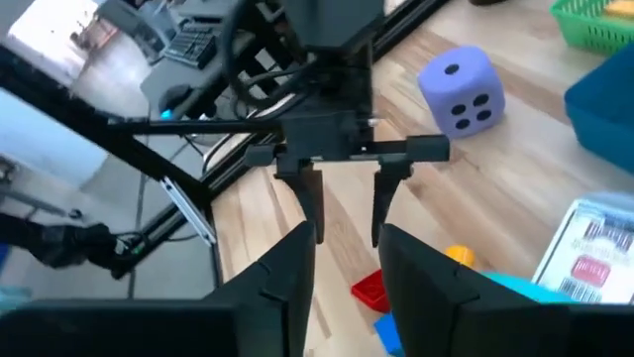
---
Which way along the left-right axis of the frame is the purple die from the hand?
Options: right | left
right
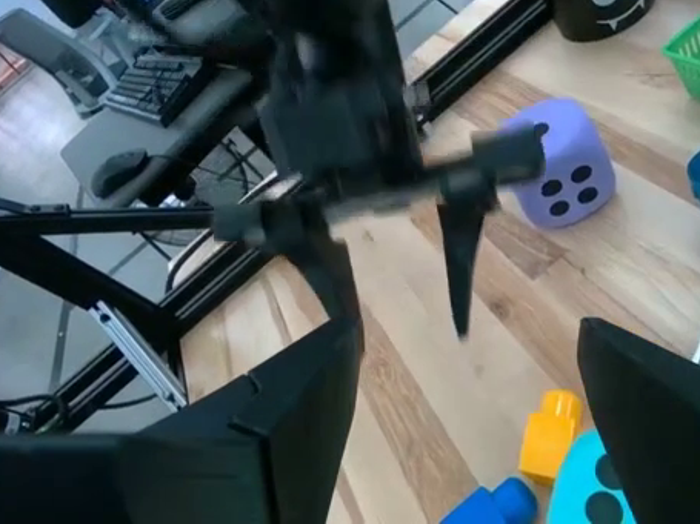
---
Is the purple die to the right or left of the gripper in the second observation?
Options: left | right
right
